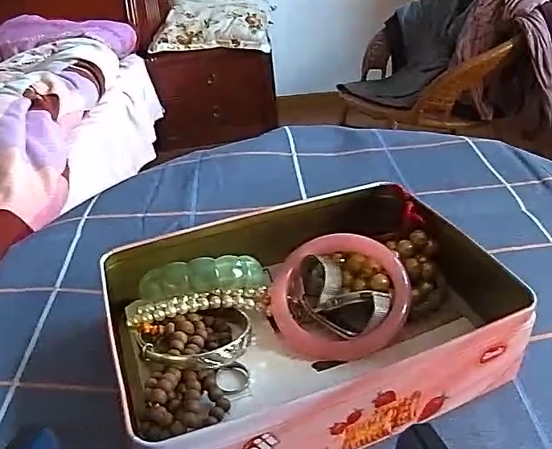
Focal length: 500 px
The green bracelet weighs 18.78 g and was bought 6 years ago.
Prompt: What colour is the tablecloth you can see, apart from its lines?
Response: Blue

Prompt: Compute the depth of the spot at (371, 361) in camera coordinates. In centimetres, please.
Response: 24.9 cm

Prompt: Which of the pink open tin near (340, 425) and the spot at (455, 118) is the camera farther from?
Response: The spot at (455, 118)

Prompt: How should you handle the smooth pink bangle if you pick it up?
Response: Grip it gently and avoid dropping it

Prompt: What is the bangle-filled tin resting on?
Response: The tin is resting on the cloth-covered table.

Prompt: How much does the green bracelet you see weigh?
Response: The green bracelet weighs 18.78 g.

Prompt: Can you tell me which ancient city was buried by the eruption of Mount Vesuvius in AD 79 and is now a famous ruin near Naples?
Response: Pompeii was buried by the eruption of Mount Vesuvius in AD 79.

